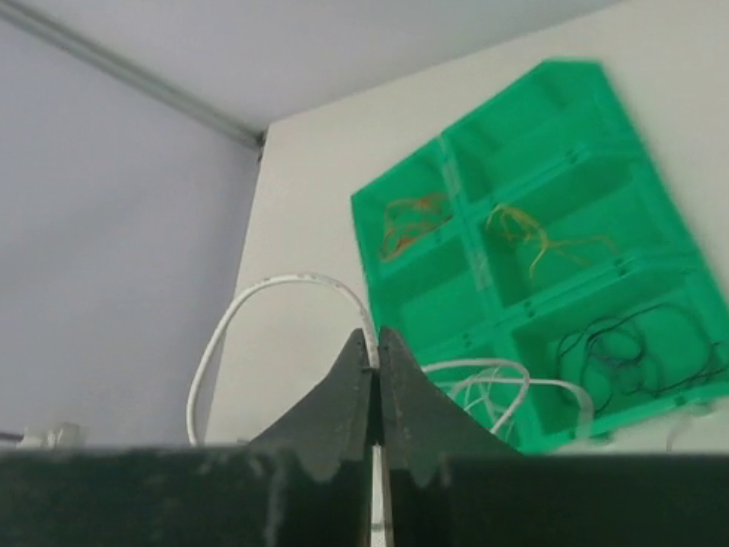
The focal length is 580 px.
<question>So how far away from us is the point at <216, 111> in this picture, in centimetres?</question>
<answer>104.4 cm</answer>
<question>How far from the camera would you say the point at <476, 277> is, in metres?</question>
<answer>0.573 m</answer>
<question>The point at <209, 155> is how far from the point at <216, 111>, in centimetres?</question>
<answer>8.1 cm</answer>
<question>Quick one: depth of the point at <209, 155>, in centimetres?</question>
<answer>105.2 cm</answer>
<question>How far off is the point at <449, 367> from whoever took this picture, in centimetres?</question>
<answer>57.5 cm</answer>
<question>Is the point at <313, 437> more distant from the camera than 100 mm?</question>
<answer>no</answer>
